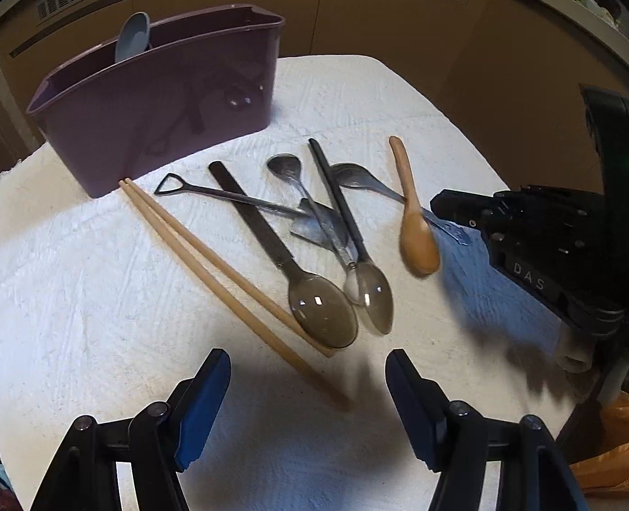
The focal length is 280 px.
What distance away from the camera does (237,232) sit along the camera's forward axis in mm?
182

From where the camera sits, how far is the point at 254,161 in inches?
8.29

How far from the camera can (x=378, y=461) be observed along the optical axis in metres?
0.129

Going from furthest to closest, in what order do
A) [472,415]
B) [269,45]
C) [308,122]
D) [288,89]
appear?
1. [288,89]
2. [308,122]
3. [269,45]
4. [472,415]

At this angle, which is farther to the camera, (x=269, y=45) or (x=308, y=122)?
(x=308, y=122)

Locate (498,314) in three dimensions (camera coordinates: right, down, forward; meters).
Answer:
(0.151, 0.045, 0.187)

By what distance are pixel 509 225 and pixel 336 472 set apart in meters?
0.171

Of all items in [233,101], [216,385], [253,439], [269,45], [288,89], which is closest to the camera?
[216,385]

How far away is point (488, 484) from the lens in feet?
0.405

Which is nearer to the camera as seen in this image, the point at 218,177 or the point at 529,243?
the point at 529,243

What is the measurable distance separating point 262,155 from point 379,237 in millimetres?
114

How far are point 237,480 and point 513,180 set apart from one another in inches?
30.20

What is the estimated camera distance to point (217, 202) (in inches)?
7.46

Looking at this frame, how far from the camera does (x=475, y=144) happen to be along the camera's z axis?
633 millimetres

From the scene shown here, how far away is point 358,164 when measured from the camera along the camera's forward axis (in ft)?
0.746

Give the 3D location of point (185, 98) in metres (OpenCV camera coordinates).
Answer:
(-0.089, -0.113, 0.158)

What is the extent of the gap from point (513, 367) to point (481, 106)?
699 millimetres

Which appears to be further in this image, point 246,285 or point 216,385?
point 246,285

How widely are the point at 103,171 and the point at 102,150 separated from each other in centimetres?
2.0

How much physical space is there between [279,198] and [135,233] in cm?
10.9

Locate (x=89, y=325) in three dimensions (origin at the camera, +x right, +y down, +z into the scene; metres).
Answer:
(-0.150, 0.042, 0.135)

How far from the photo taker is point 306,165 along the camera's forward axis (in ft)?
0.713

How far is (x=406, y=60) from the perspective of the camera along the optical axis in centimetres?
60.4
